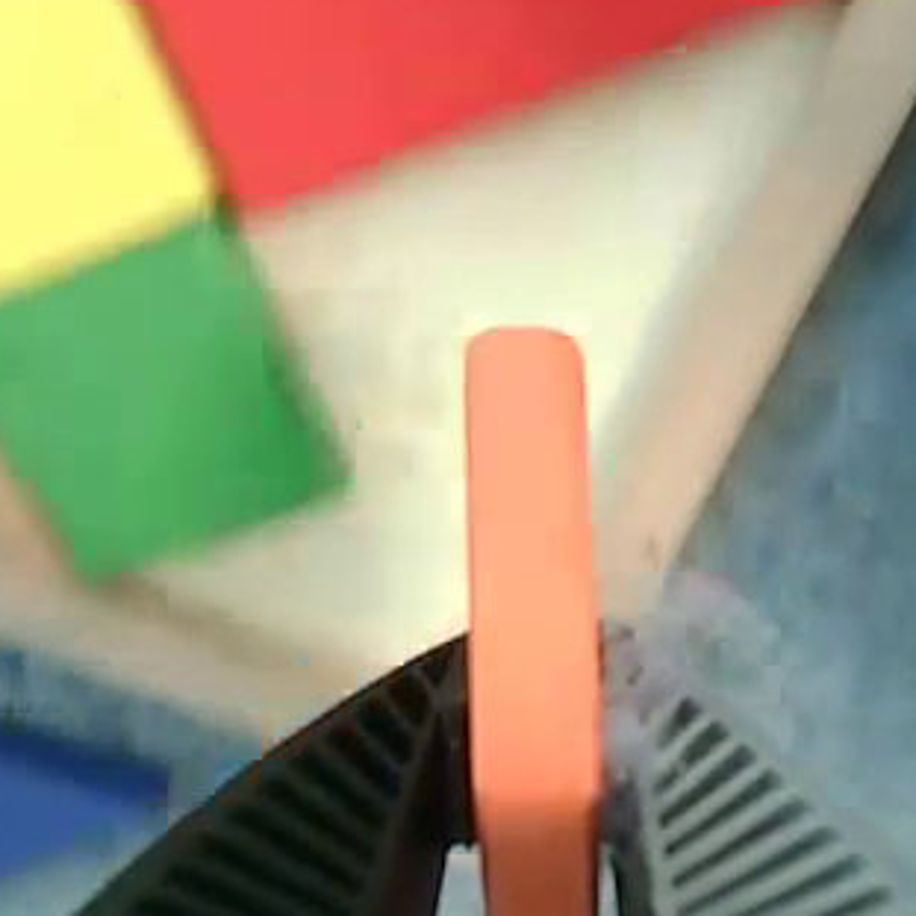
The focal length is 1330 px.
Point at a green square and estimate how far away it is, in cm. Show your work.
Position in the image: (136, 387)
Edge pixels: (90, 268), (203, 541)
Span in pixels = √((203 − 90)² + (541 − 268)²) = 295 px
True span ≈ 3.4 cm
Depth = focal length × true span / span in pixels = 1330 × 3.4 / 295 = 15.3 cm
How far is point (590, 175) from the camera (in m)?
0.14
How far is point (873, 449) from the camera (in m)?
0.16
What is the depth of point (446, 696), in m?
0.12
